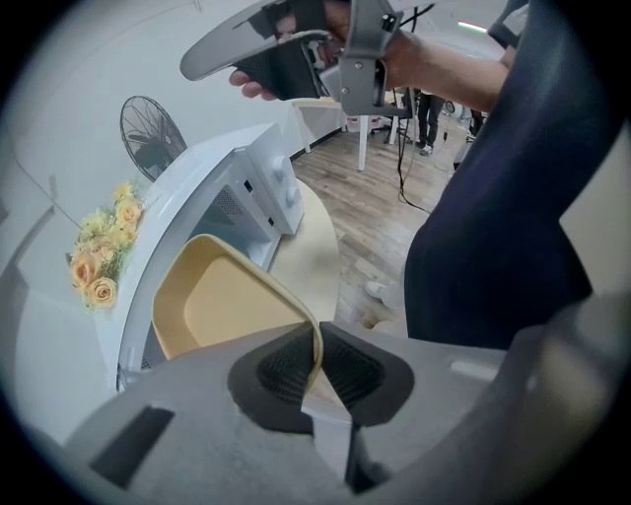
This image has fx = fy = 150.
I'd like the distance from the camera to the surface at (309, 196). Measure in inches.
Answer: About 18.7in.
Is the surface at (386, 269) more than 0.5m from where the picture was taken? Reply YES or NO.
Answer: YES.
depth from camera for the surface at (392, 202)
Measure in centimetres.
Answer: About 132.1cm.
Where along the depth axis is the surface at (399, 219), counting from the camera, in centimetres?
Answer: About 122.9cm.
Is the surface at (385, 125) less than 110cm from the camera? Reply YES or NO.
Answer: NO.
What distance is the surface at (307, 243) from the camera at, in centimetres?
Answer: About 39.3cm.
